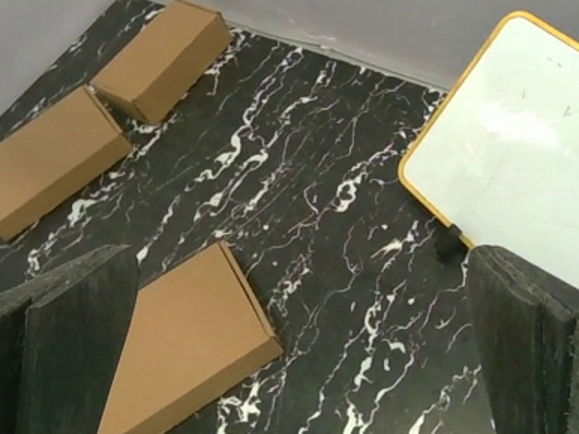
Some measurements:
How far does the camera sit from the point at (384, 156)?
about 685 mm
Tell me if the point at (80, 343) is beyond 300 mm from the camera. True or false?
false
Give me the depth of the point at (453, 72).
about 705 mm
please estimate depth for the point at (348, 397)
about 561 mm
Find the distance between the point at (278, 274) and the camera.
about 648 mm
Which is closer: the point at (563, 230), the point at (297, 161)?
the point at (563, 230)
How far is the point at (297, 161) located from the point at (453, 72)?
about 220 mm
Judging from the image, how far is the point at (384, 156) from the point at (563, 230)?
about 233 mm
